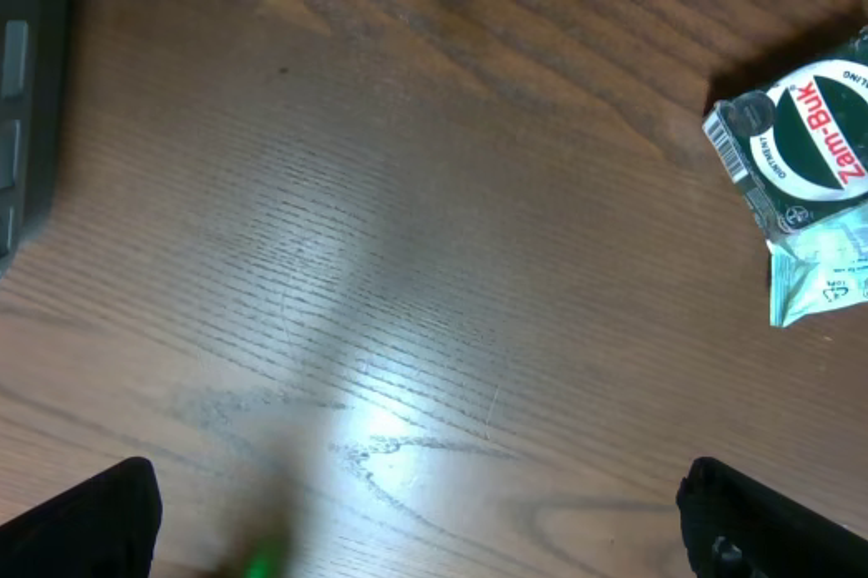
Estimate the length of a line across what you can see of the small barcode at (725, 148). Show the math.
Actual span ≈ 3.0 cm
Edge pixels: (708, 116), (741, 178)
Span in pixels = √((741 − 708)² + (178 − 116)²) = 70 px
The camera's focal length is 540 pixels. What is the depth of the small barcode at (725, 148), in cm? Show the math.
Depth = focal length × actual span ÷ span in pixels = 540 × 3.0 ÷ 70 = 23.1 cm
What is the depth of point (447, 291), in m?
0.280
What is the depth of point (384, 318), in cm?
28.7
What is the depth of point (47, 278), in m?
0.284
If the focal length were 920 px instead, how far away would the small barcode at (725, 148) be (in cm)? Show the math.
Depth = focal length × actual span ÷ span in pixels = 920 × 3.0 ÷ 70 = 39.4 cm
